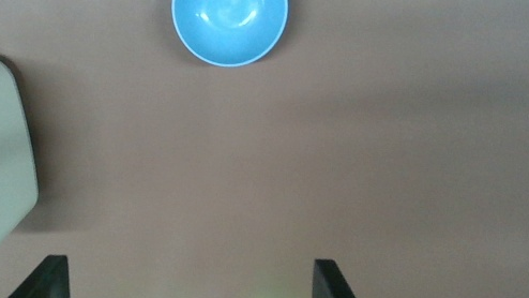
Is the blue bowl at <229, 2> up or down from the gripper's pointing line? Up
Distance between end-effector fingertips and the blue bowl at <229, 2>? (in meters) Approximately 0.412 m
